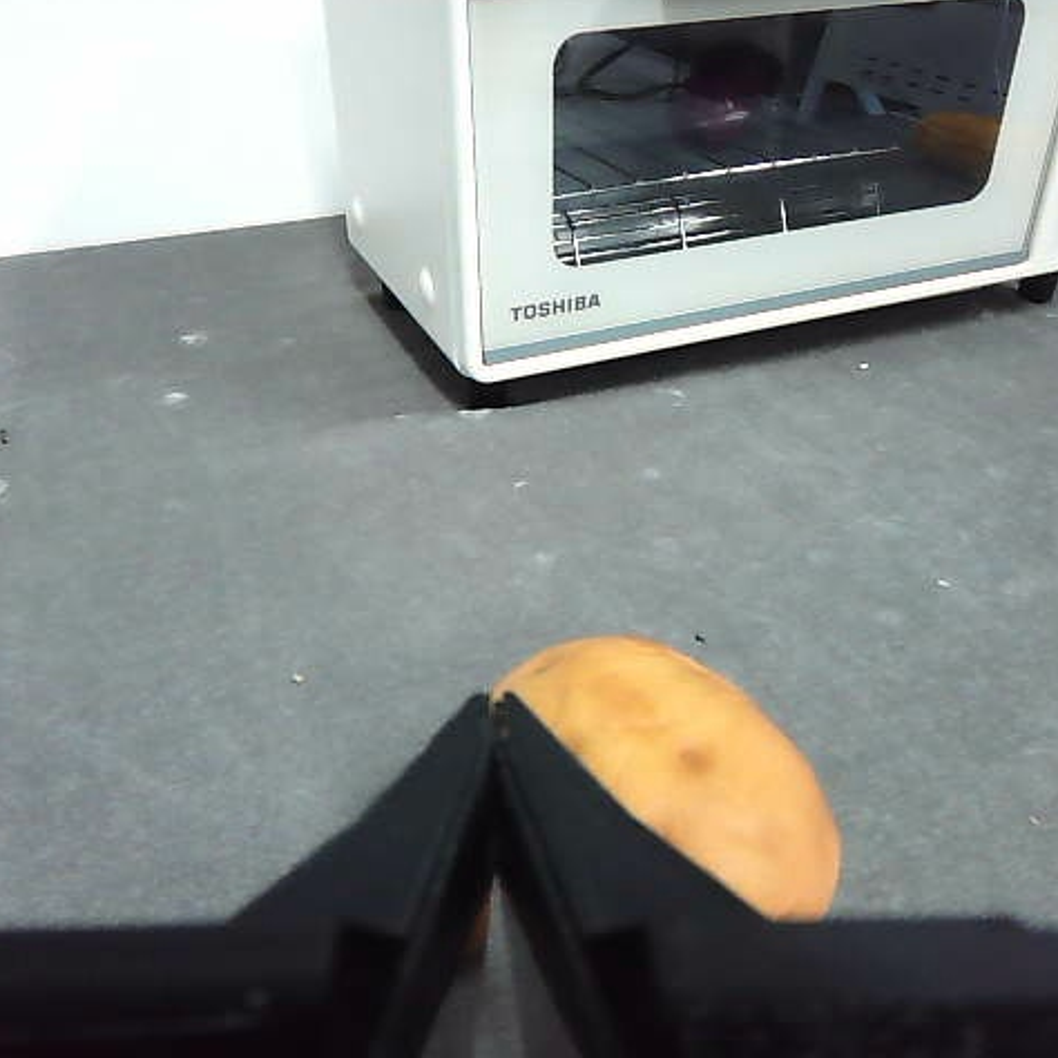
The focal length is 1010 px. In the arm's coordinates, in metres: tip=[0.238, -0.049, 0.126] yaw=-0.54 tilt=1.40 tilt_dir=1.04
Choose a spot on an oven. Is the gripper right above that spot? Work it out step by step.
Oven: at (746, 168)
Where the gripper would land: below the picture
Gap right in the picture ≈ 0.107 m
Gap up in the picture ≈ 0.364 m
Picture right, in the arm's axes = (cos(yaw), sin(yaw)) = (cos(-0.54), sin(-0.54)) = (0.858, -0.514)
Picture up, in the arm's axes = (-sin(yaw), cos(yaw)) = (0.514, 0.858)
Move = gap right × picture right + gap up × picture up = 0.107 × (0.858, -0.514) + 0.364 × (0.514, 0.858) = (0.279, 0.257) m
Goal = tip + move = (0.238, -0.049) + (0.279, 0.257) = (0.517, 0.208) m
Distance to move = √(0.279² + 0.257²) = 0.379 m
Lined up (within 0.02 m)? 0.379 ≥ 0.02, so no
